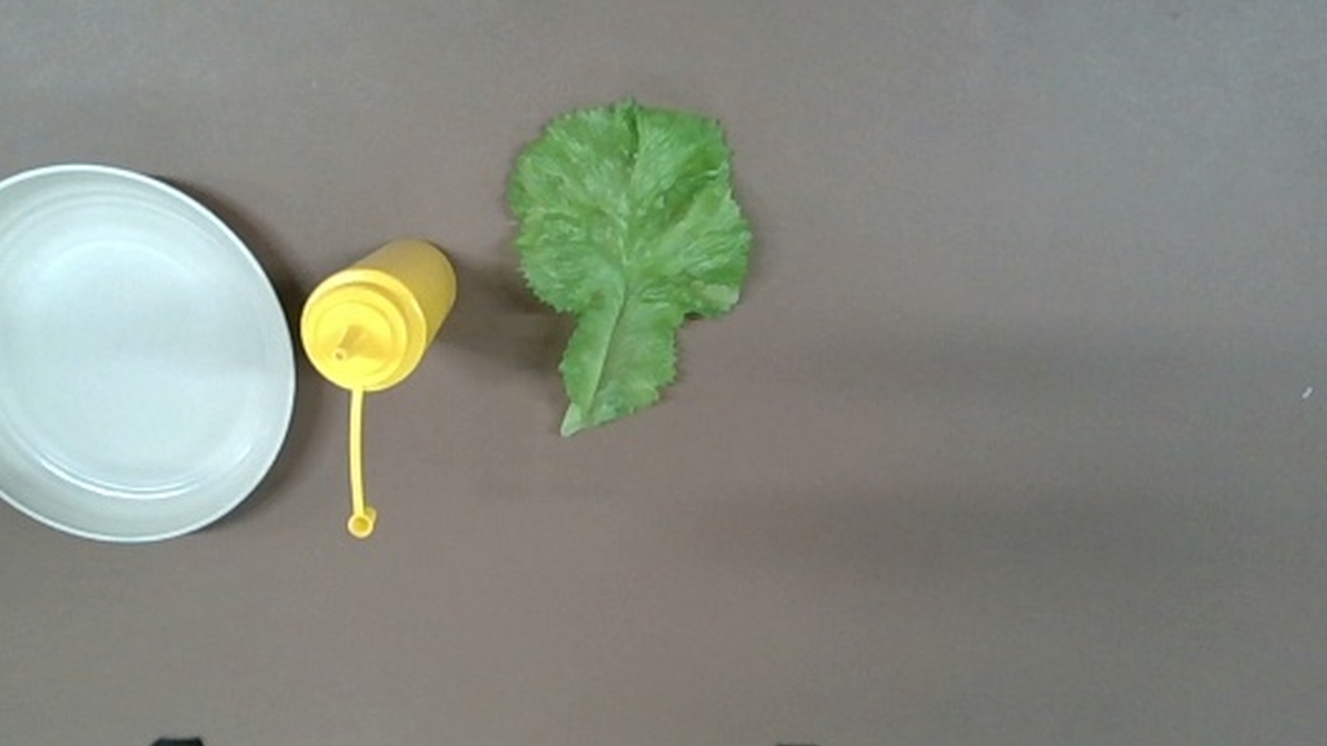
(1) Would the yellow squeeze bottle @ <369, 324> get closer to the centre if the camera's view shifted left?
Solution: yes
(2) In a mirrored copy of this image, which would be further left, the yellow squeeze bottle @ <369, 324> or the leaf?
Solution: the leaf
